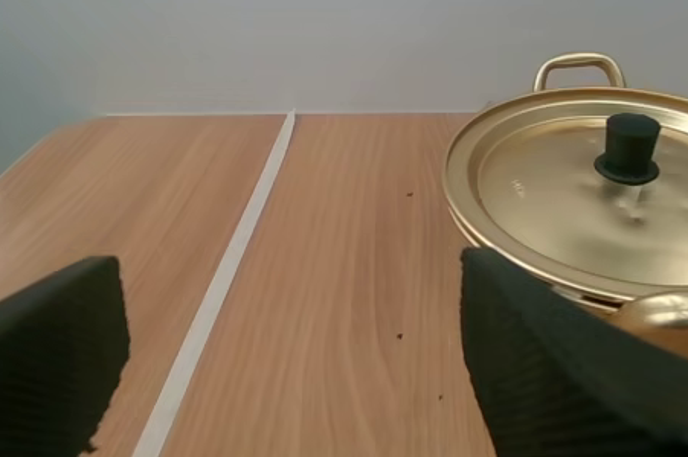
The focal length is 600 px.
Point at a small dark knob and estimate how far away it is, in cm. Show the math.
Location: (627, 163)
Endpoints: (626, 183), (628, 113)
Size in the image = √((628 - 626)² + (183 - 113)²) = 70 px
Real size ≈ 3.2 cm
Depth = focal length · real size / size in the image = 600 · 3.2 / 70 = 27.4 cm
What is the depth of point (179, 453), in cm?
25.2
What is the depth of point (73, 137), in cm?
51.3
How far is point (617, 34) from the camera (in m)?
0.45
